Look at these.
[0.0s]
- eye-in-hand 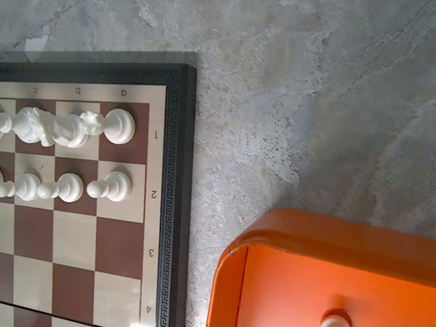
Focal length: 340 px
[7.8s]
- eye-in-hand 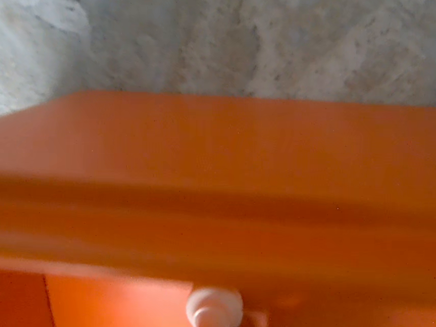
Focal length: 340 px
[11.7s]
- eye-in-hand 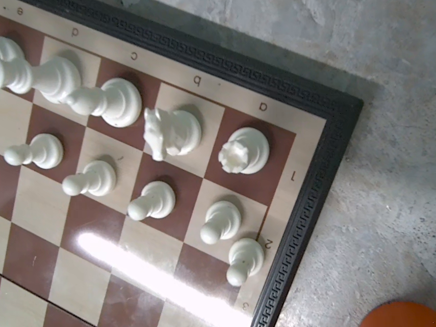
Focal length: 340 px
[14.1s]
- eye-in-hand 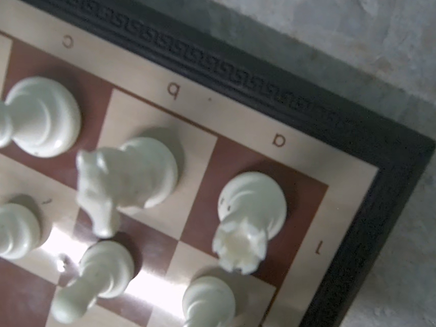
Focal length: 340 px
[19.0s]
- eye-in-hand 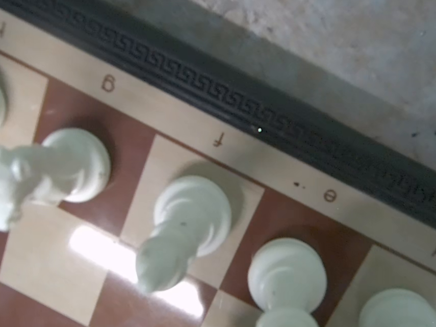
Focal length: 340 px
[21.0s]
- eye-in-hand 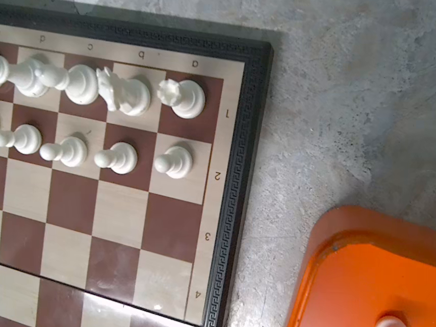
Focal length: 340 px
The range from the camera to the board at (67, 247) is 21 cm.
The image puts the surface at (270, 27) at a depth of 18 cm.
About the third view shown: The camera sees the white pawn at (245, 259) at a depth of 15 cm.
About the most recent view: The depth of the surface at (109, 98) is 17 cm.
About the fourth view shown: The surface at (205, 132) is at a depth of 9 cm.
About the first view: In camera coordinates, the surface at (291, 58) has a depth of 18 cm.
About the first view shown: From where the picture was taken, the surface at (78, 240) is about 21 cm away.
